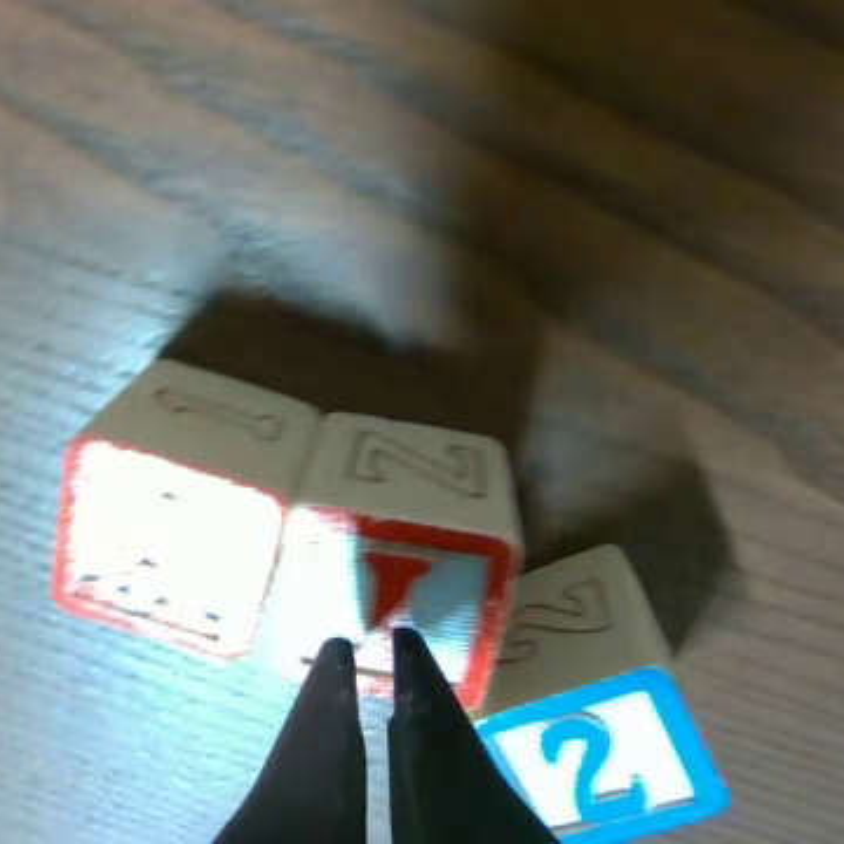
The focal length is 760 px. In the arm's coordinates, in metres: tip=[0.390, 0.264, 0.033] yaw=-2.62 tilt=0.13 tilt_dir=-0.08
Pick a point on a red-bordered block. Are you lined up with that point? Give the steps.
Red-bordered block: pixel (404, 552)
Spot straight below the gripper: (375, 538)
Error right in the picture: about 0.006 m
Error up in the picture: about 0.014 m
Picture right, in the arm's axes = (cos(yaw), sin(yaw)) = (cos(-2.62), sin(-2.62)) = (-0.867, -0.498)
Picture up, in the arm's axes = (-sin(yaw), cos(yaw)) = (0.498, -0.867)
Move = error right * picture right + error up * picture up = 0.006 * (-0.867, -0.498) + 0.014 * (0.498, -0.867) = (0.002, -0.015) m
New position = tip + move = (0.390, 0.264) + (0.002, -0.015) = (0.392, 0.249) m
Length of the move = sqrt(0.002^2 + (-0.015)^2) = 0.015 m
Lined up (within 0.02 m)? 0.015 < 0.02, so yes
